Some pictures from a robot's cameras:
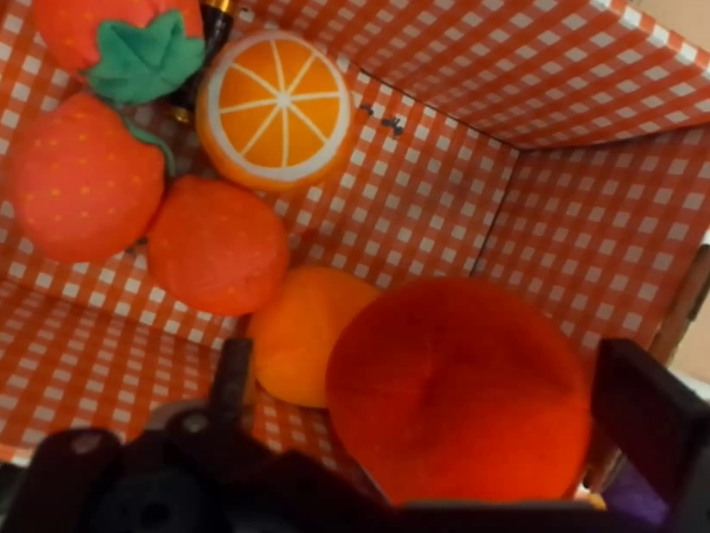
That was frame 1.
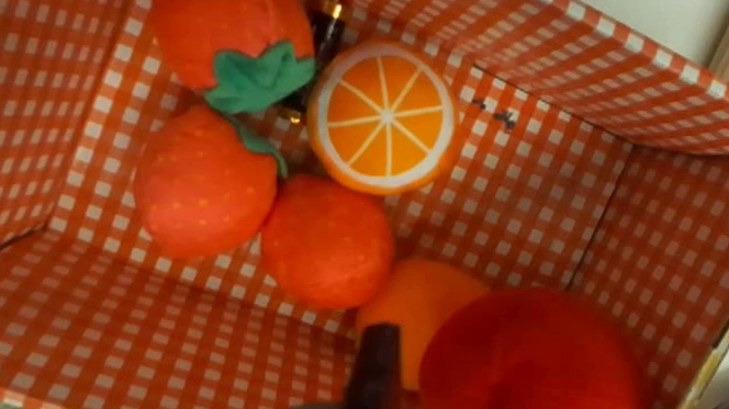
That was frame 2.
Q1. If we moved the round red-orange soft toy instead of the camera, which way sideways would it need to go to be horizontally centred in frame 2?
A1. left

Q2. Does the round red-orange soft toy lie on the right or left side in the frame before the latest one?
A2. left

